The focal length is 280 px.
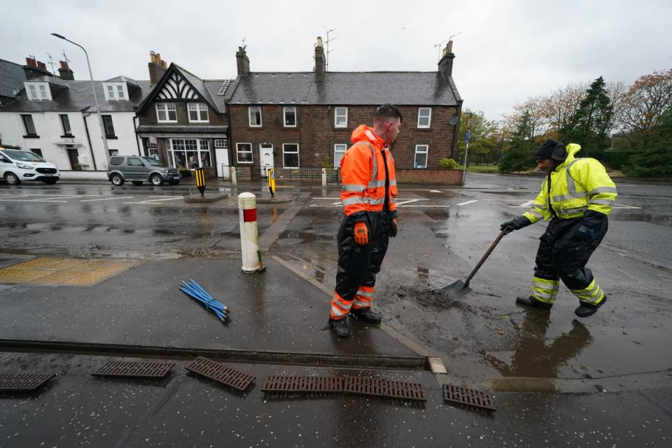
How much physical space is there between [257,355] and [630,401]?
2.86 m

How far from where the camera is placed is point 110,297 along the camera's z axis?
10.8 feet

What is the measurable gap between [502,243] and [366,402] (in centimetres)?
530

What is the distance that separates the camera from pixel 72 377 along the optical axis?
2.16 m

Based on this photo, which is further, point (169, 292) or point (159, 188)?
point (159, 188)

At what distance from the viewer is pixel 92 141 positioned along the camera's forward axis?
2372 cm

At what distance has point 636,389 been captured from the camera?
216 centimetres

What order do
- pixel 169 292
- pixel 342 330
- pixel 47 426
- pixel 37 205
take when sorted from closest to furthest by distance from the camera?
1. pixel 47 426
2. pixel 342 330
3. pixel 169 292
4. pixel 37 205

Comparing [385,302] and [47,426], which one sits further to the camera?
[385,302]

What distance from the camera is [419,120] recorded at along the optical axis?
21719 mm

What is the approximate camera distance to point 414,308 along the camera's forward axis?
11.1 ft

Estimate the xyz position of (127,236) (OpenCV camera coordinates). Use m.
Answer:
(-4.80, 0.30, 6.46)

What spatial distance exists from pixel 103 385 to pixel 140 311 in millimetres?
1035

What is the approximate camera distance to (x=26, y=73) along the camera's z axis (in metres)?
24.3

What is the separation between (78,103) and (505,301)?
1318 inches

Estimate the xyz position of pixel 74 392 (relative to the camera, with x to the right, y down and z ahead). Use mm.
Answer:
(-1874, 1207, 2016)

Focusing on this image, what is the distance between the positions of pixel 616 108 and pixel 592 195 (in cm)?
4340

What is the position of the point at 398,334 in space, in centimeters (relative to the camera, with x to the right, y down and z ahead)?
(62, 108, 276)

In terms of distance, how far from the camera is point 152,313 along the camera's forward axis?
299 centimetres

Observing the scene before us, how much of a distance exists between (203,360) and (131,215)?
8265 mm

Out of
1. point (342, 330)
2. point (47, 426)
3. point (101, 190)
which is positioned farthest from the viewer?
point (101, 190)

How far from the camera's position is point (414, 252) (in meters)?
5.54

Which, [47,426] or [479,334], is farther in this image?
[479,334]
